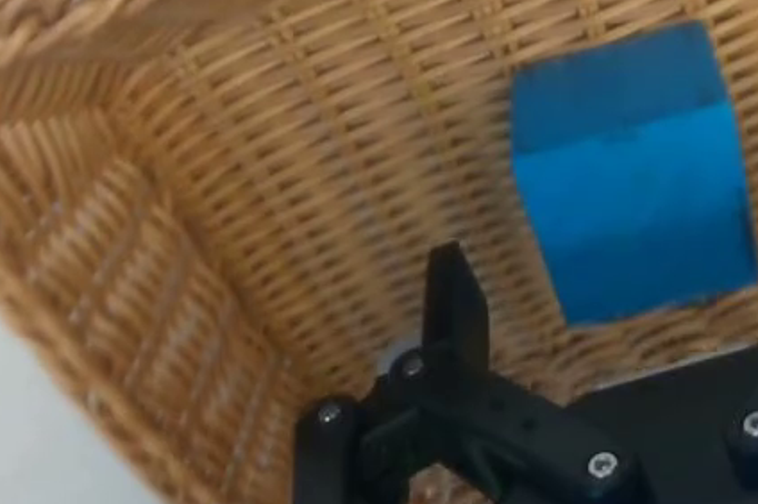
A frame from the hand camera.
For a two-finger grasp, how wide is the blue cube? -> 2.0 in
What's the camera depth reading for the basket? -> 11.5 in
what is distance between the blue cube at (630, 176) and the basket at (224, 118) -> 4.6 in
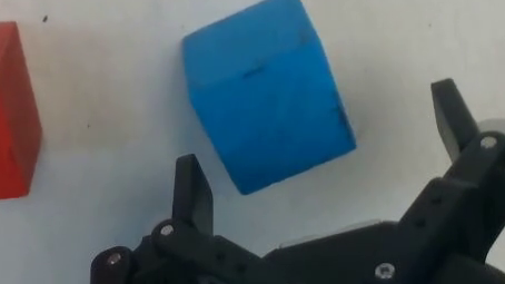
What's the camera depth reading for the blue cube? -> 9.2 in
